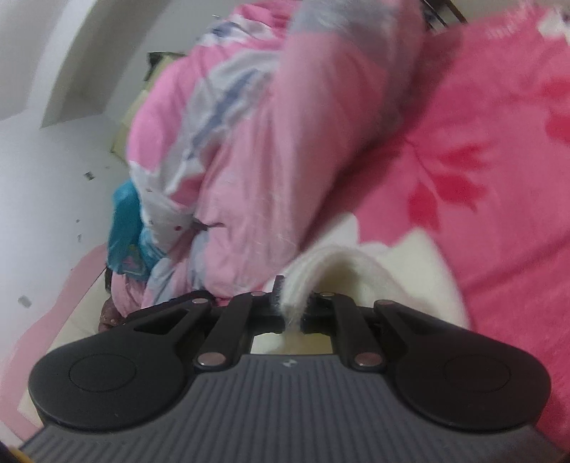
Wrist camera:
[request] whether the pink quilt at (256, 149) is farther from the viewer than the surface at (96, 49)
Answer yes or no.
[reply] No.
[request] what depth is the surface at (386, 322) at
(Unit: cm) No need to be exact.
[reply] Around 7 centimetres.
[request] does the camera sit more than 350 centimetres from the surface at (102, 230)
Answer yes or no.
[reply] No.
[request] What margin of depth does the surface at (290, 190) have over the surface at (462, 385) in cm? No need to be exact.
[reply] Around 31 centimetres.
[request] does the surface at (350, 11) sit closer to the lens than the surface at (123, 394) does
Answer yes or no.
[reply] No.
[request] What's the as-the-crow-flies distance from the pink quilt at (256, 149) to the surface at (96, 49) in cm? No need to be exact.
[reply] Around 288 centimetres.
